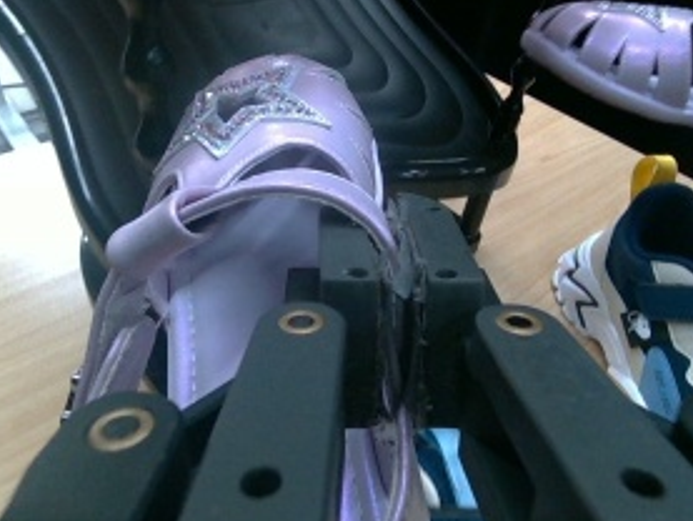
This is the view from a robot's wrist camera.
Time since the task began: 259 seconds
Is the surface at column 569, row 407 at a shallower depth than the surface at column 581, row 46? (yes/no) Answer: yes
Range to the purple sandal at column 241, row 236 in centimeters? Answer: 12.0
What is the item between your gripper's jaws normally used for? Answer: Wearing on a foot
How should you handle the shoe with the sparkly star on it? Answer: Grip it gently but firmly by the side, and avoid scraping the star or pulling hard on the thin strap.
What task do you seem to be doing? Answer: I seem to be gripping a purple sandal by its side, probably to pick it up or move it.
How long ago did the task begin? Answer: 259 seconds ago
